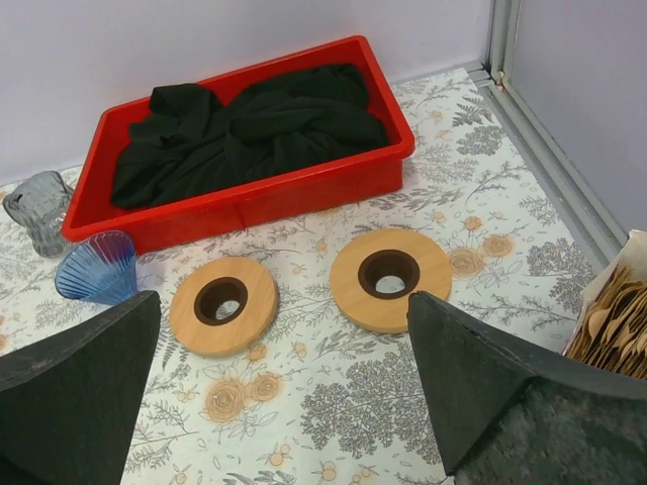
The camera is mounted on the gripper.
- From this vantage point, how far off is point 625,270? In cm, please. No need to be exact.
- 30cm
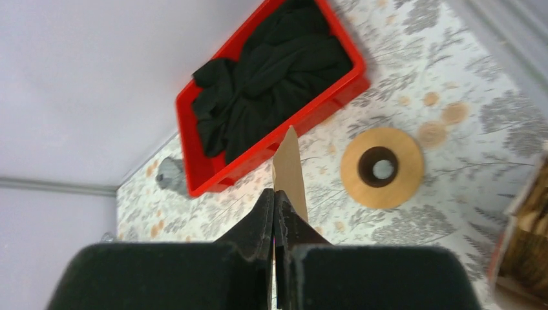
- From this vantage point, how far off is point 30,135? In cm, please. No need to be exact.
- 72cm
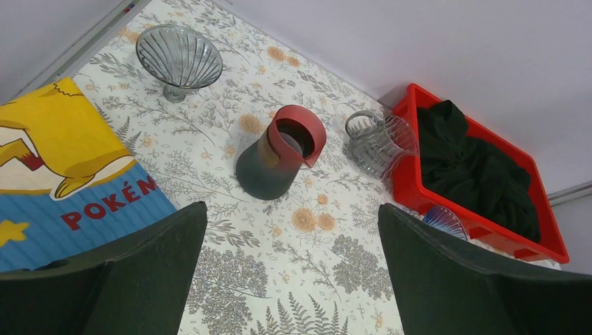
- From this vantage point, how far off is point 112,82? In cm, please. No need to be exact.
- 42cm
